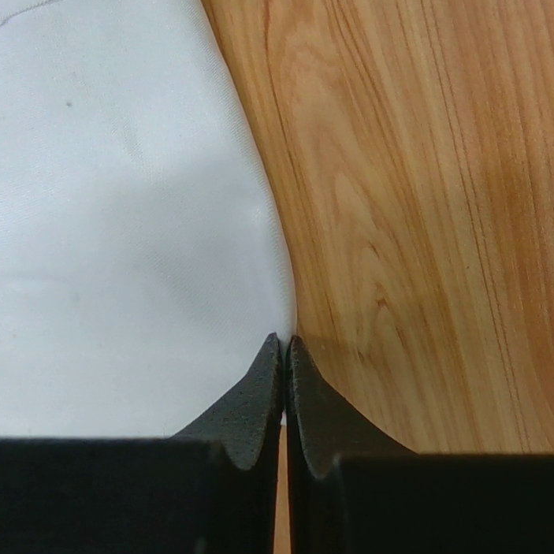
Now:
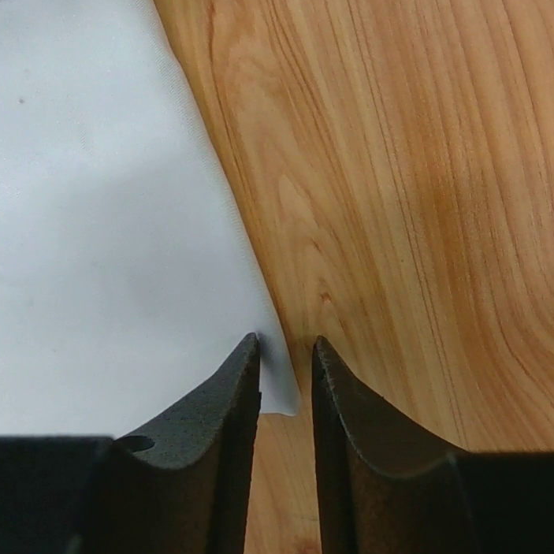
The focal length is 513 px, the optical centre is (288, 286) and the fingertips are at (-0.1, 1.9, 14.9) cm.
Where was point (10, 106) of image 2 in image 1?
[58, 109]
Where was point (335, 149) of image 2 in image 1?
[397, 145]
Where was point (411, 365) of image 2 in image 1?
[474, 380]
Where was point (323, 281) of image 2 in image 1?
[380, 286]
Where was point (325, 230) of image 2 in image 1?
[383, 232]
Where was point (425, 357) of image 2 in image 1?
[491, 372]
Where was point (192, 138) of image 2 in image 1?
[237, 141]
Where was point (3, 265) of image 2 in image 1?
[49, 262]
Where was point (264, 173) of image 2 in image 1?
[319, 170]
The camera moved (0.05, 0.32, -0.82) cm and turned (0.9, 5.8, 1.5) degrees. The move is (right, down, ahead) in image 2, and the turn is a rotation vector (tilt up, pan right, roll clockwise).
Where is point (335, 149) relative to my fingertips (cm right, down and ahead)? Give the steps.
In image 1: (397, 145)
Lens distortion: small
Corrected for the turn = (397, 145) rotated by (-0.9, -5.8, -1.5) degrees = (340, 154)
Disparity in x = 340 - 335 = 5 px, too small to triangulate
Depth by eye ≈ 13.2 cm
Right of the camera = (x - centre x) · depth / focal length = (335 - 288) · 13.2 / 513 = 1.2 cm
Down from the camera = (y - centre y) · depth / focal length = (149 - 286) · 13.2 / 513 = -3.5 cm
Offset = (right, down, depth) - fingertips = (1.2, -3.5, 13.2) - (-0.1, 1.9, 14.9) = (1.3, -5.4, -1.7) cm
Between the fingers? no
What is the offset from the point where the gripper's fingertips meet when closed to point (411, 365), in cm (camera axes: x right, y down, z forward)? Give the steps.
In image 1: (474, 380)
Lens distortion: small
Corrected for the turn = (474, 380) rotated by (-0.9, -5.8, -1.5) degrees = (420, 381)
Disparity in y = 381 - 365 = 16 px
Pixels from centre = 381 - 286 = 95 px
Depth = (focal length · move down - pixels from centre · move ahead) / disparity = (513 · 0.32 - 95 · (-0.82)) / 16 = (164.16 - (-77.9)) / 16 = 242.06 / 16 = 15.1 cm
Right of the camera = (x - centre x) · depth / focal length = (411 - 288) · 15.1 / 513 = 3.6 cm
Down from the camera = (y - centre y) · depth / focal length = (365 - 286) · 15.1 / 513 = 2.3 cm
Offset = (right, down, depth) - fingertips = (3.6, 2.3, 15.1) - (-0.1, 1.9, 14.9) = (3.7, 0.4, 0.2) cm
Between the fingers? maybe
